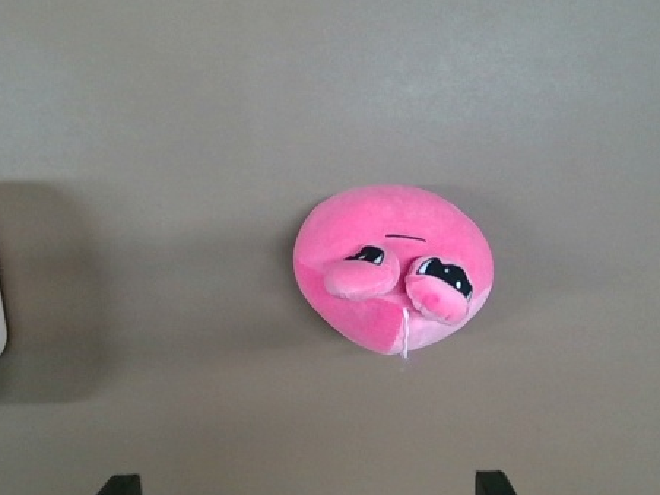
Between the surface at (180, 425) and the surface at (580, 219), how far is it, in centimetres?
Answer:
50.2 cm.
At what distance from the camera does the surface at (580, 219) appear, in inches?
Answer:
23.0 in.
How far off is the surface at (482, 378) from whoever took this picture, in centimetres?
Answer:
62.1 cm.
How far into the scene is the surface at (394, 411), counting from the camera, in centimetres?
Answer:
63.5 cm.
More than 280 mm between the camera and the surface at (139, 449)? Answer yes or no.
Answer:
Yes.
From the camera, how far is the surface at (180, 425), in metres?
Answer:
0.655 m.
